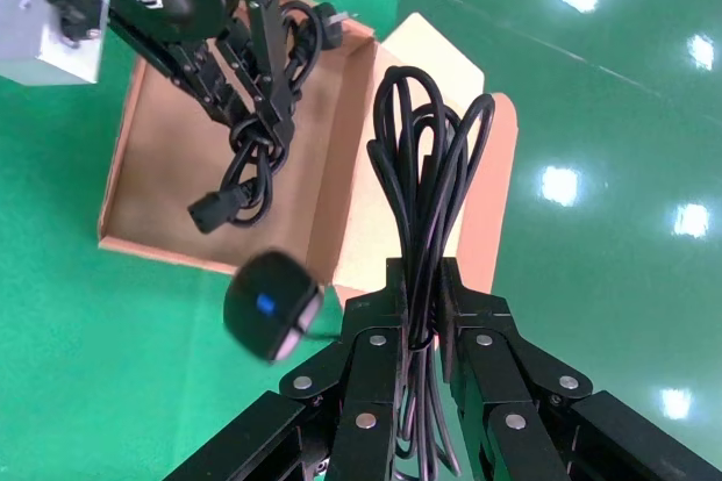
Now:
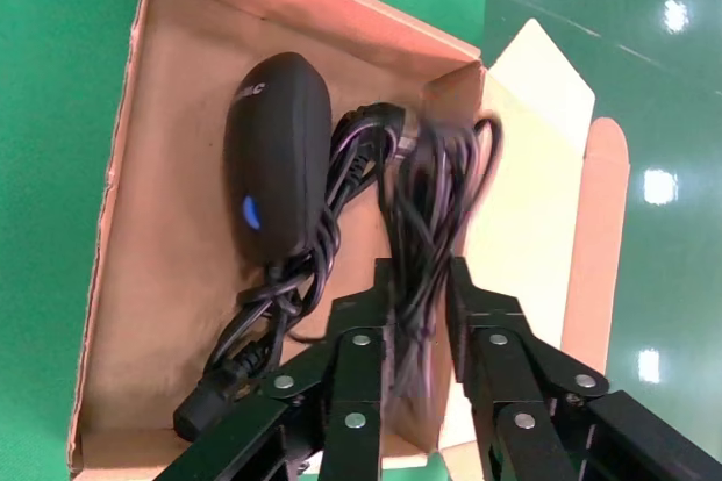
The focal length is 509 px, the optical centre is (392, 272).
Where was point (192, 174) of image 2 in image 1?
[184, 97]
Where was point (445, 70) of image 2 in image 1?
[355, 45]
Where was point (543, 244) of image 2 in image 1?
hidden
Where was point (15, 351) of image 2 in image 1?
[74, 187]
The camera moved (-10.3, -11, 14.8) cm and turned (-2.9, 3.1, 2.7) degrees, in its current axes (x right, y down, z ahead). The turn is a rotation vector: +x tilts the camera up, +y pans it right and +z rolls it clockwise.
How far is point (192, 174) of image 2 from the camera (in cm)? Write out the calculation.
In image 1: (184, 97)
Lens distortion: small
With the camera's turn undone = (184, 97) rotated by (2.9, -3.1, -2.7) degrees = (138, 74)
Shift in y = 74 - 174 = -100 px
Pixels from centre = 74 - 272 = -198 px
Depth = (focal length * move down - pixels from centre * move ahead) / shift = (509 * (-11) - (-198) * 14.8) / (-100) = (-5599 - (-2930.4)) / (-100) = -2668.6 / (-100) = 26.7 cm
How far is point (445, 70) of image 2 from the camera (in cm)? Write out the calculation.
In image 1: (355, 45)
Lens distortion: small
With the camera's turn undone = (355, 45) rotated by (2.9, -3.1, -2.7) degrees = (314, 15)
Shift in x = 314 - 445 = -131 px
Pixels from centre = 314 - 392 = -78 px
Depth = (focal length * move right - pixels from centre * move ahead) / shift = (509 * (-10.3) - (-78) * 14.8) / (-131) = (-5242.7 - (-1154.4)) / (-131) = -4088.3 / (-131) = 31.2 cm
